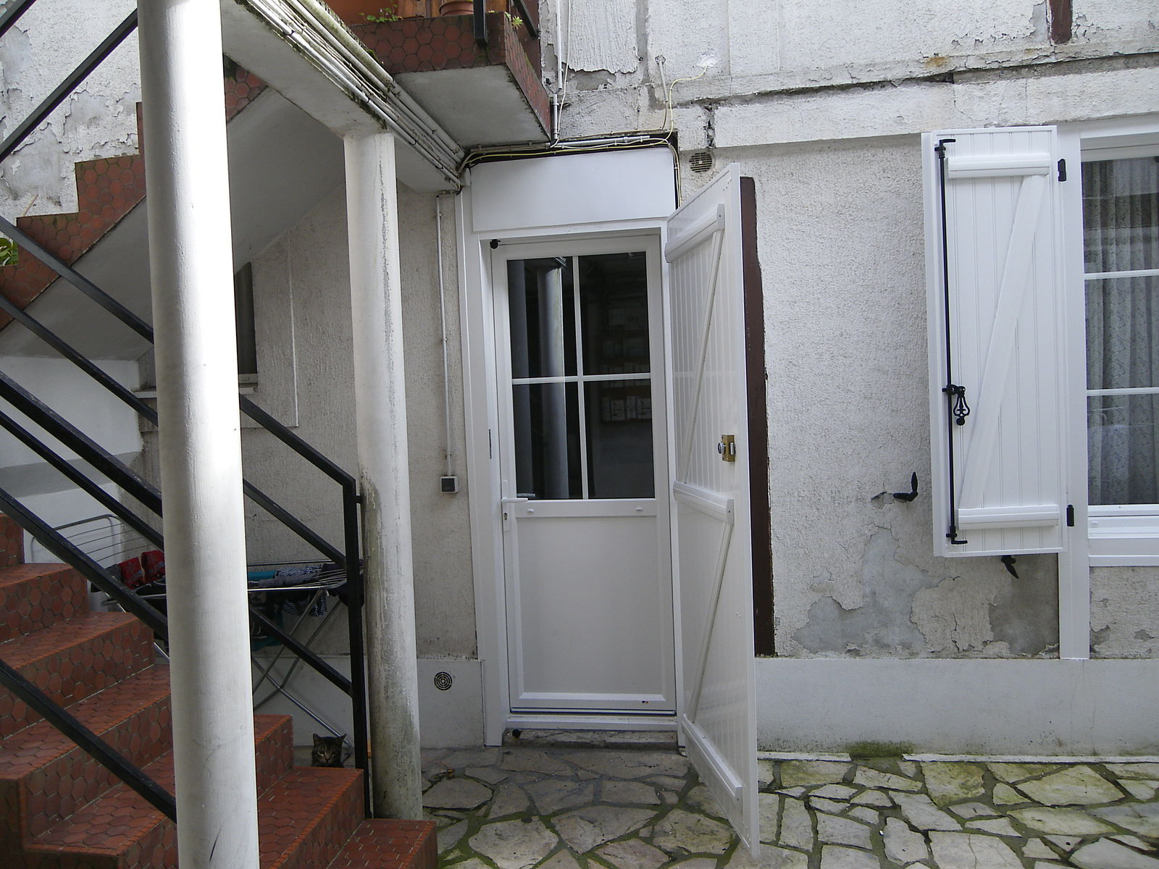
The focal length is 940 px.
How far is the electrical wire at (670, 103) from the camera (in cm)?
409.0
